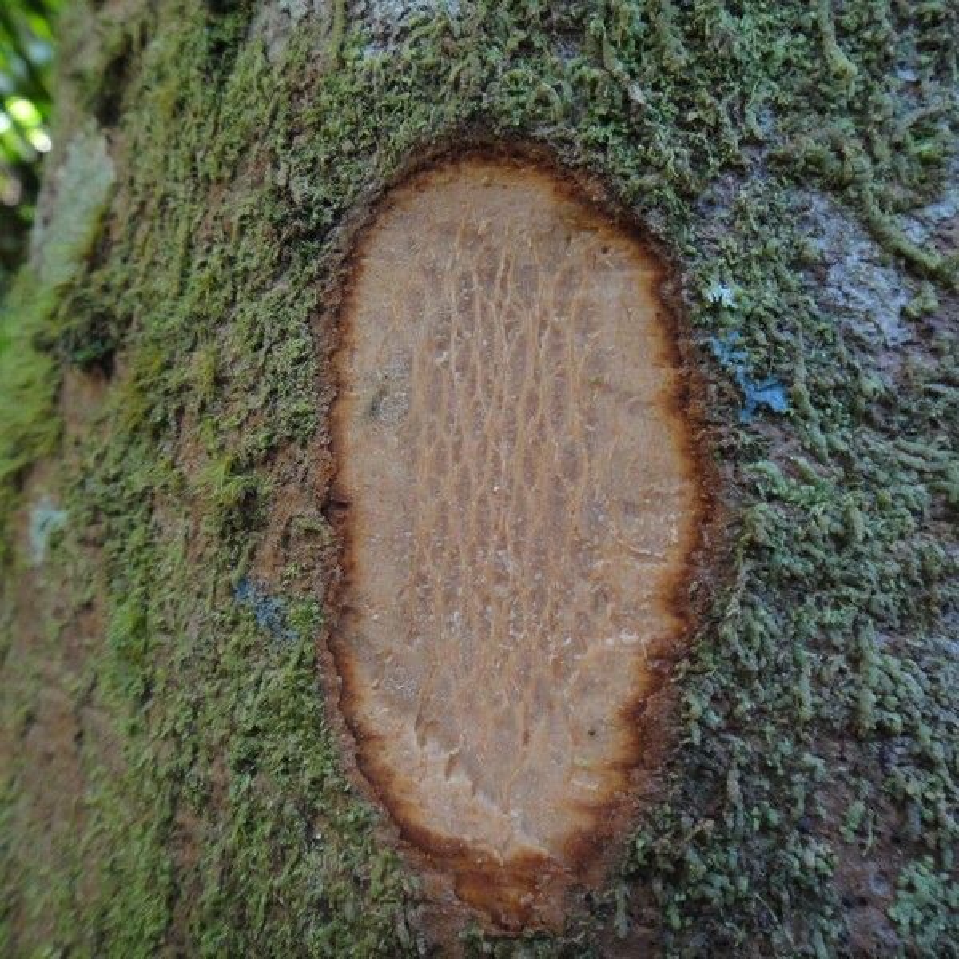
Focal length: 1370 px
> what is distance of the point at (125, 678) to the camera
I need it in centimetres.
22.6 centimetres
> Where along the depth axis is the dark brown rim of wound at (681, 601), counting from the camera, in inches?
7.4 inches
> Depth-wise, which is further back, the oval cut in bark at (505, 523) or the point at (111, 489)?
The point at (111, 489)
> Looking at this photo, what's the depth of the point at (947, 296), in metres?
0.195 metres
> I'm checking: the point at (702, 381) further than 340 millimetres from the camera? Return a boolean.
False
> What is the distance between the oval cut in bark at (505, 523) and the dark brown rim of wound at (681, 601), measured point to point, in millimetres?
27 millimetres
